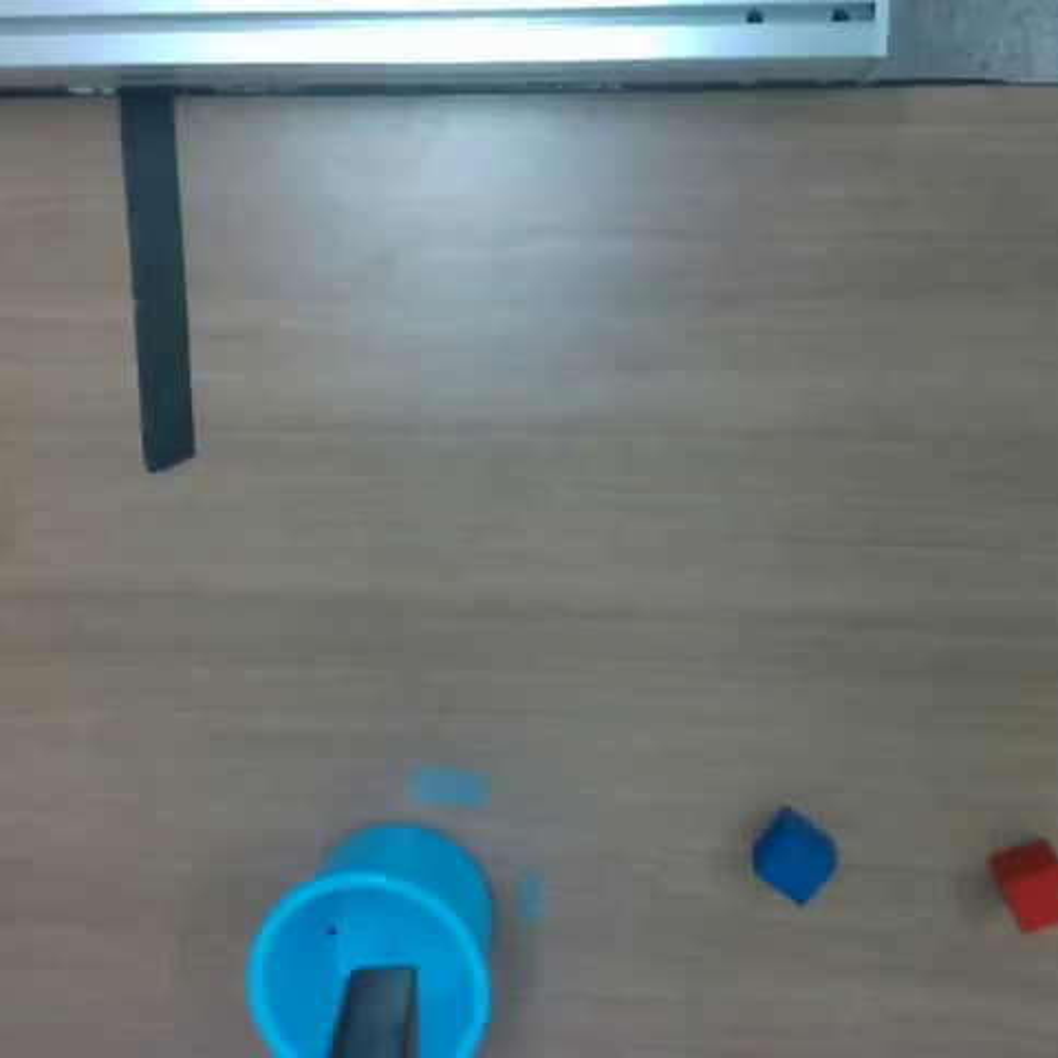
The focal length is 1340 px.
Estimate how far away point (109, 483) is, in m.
0.597
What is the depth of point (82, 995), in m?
0.647
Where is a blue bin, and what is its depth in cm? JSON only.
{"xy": [375, 948], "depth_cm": 62.2}
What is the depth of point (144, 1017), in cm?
64.6
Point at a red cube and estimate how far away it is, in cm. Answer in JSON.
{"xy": [1032, 882], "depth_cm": 56.1}
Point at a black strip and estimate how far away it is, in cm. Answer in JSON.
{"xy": [159, 278], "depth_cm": 57.6}
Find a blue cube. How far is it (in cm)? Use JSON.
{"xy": [792, 856], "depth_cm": 57.0}
